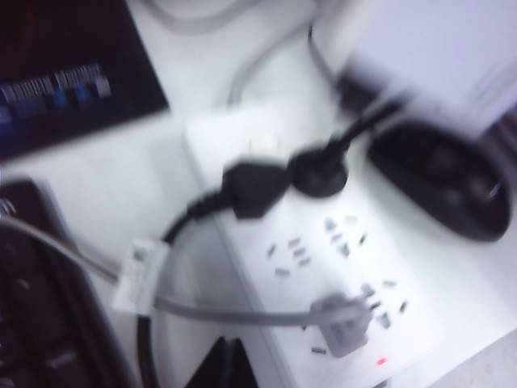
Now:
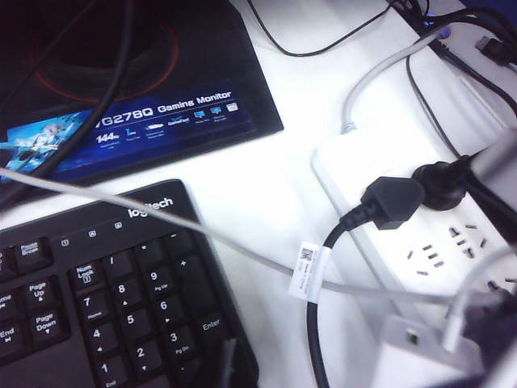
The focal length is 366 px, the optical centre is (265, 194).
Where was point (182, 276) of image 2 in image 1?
[22, 301]
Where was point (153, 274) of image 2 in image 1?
out of view
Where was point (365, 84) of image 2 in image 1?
[265, 54]
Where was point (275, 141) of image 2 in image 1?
[159, 123]
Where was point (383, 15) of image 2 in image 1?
out of view
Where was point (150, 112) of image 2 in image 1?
out of view
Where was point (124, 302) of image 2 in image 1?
out of view
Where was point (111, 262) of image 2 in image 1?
out of view
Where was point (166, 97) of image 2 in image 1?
[14, 74]
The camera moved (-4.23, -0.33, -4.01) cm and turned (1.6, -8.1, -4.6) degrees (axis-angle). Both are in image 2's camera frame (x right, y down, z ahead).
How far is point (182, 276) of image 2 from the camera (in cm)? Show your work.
Same point in image 1: (22, 301)
Lens distortion: small
Without the rotation = (22, 301) rotated by (-1.6, 8.1, 4.6) degrees = (82, 287)
Shift in x = 82 - 182 = -100 px
Pixels from centre = 82 - 265 = -183 px
Depth = (focal length * move right - pixels from centre * move ahead) / shift = (366 * (-4.23) - (-183) * (-4.01)) / (-100) = (-1548.18 - 733.83) / (-100) = -2282.01 / (-100) = 22.8 cm
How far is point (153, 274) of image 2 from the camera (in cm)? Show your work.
Same point in image 1: out of view, so can't triangulate
Depth: about 22.8 cm
